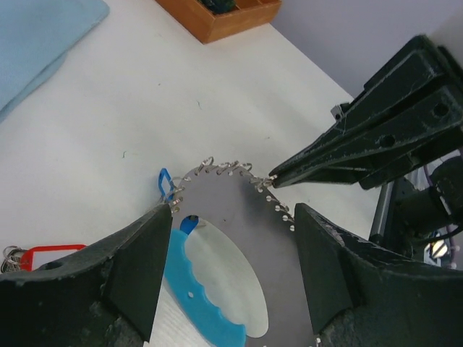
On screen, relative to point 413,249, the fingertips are higher.
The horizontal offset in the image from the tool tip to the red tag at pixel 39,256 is 146mm left.
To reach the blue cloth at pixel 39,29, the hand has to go left.
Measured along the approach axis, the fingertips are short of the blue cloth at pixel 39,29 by 232mm.
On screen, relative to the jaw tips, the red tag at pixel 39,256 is lower.
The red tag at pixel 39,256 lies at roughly 211mm from the camera.
